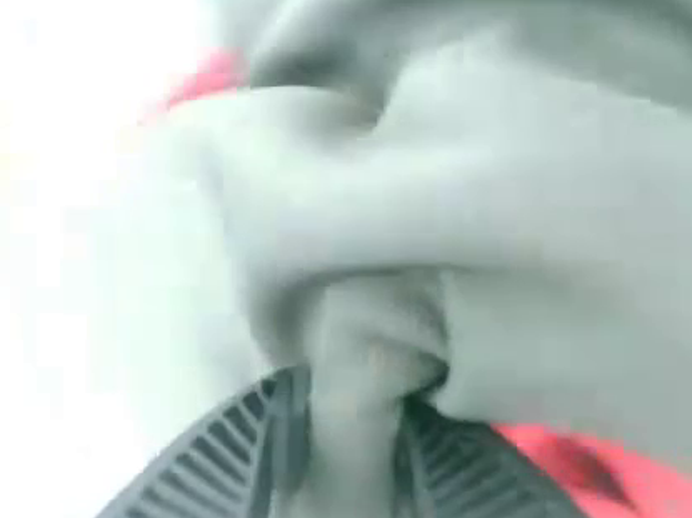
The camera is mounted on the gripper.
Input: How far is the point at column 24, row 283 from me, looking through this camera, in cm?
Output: I'd estimate 24.3 cm.
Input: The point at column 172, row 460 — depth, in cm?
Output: The depth is 10.4 cm.
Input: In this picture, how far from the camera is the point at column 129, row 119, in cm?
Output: Estimated at 23.9 cm.
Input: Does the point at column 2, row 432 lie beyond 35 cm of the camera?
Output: No
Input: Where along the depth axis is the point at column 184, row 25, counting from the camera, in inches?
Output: Close to 9.2 in.
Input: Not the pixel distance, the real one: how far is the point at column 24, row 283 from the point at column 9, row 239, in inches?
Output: About 0.7 in, straight-line.
